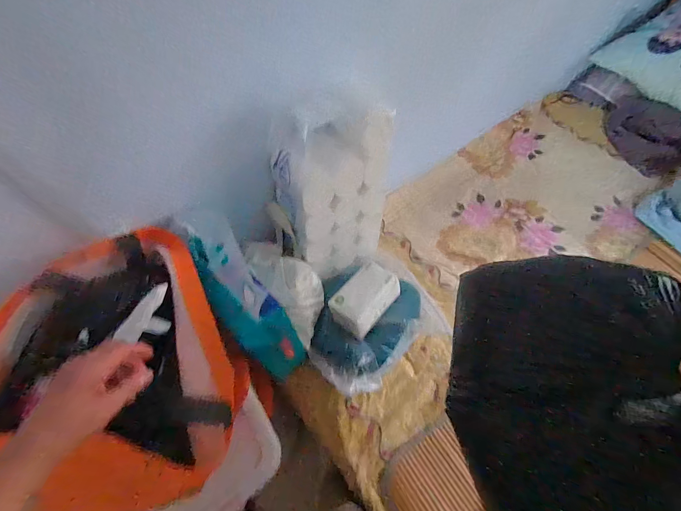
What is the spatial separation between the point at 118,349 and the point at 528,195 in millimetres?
1302

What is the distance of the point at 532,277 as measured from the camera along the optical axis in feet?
1.684

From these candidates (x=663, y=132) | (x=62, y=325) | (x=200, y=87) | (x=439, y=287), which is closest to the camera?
(x=62, y=325)

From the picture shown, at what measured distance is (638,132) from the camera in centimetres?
125.9

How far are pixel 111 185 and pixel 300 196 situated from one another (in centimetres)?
33.0

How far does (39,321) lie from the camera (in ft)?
1.641

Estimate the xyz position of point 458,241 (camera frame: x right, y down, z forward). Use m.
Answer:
(0.390, -0.046, 1.062)

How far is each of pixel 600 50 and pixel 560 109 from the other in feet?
0.756

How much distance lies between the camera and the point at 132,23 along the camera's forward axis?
20.98 inches

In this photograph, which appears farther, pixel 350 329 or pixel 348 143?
pixel 350 329

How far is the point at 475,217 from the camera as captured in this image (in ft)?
3.645

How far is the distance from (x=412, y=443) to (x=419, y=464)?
0.141 feet

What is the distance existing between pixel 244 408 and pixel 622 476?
59.0cm

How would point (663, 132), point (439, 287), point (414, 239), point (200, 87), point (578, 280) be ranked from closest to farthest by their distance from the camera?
point (578, 280)
point (200, 87)
point (439, 287)
point (414, 239)
point (663, 132)

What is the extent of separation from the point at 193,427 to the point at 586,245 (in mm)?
1227

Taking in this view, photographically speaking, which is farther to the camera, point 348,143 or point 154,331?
point 348,143

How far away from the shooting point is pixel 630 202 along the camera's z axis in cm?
114.2

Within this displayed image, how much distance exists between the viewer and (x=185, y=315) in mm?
509

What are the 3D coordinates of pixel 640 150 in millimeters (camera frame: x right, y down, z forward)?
(1164, -405, 1253)

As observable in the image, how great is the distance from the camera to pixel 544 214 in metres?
1.102

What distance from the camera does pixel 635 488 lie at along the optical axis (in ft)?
1.112

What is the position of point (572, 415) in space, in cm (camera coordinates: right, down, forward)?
(29.4, 20.3, 41.0)

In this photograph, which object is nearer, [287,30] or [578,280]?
[578,280]
